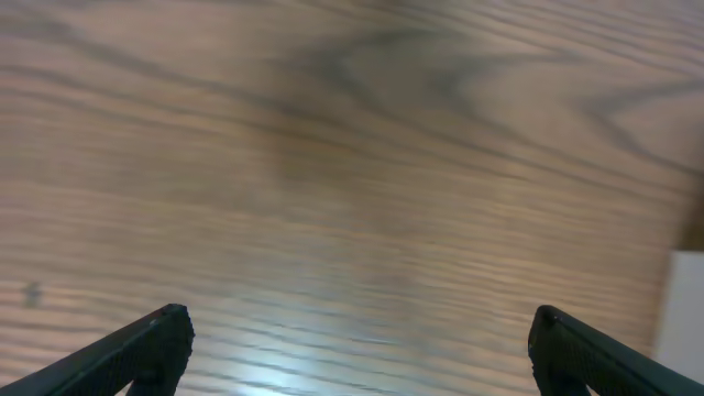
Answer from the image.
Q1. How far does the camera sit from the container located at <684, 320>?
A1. 24.2 cm or so.

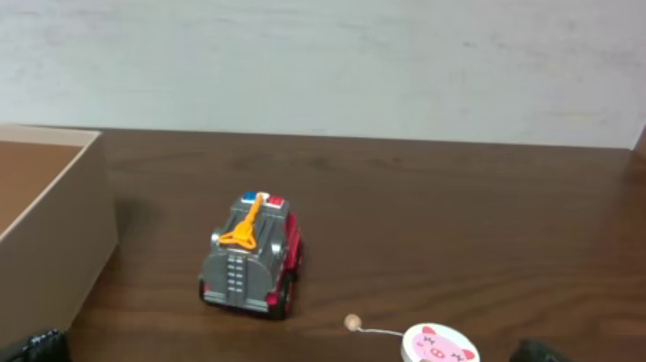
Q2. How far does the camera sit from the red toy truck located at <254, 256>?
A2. 28.8 cm or so.

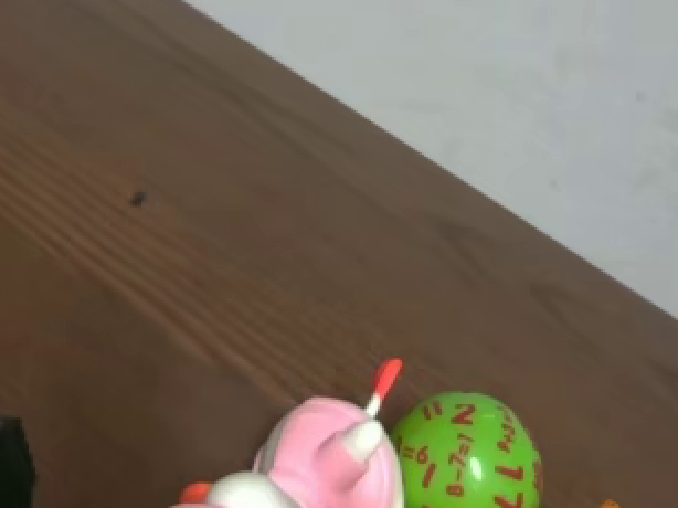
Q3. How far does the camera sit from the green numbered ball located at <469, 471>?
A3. 27.9 cm or so.

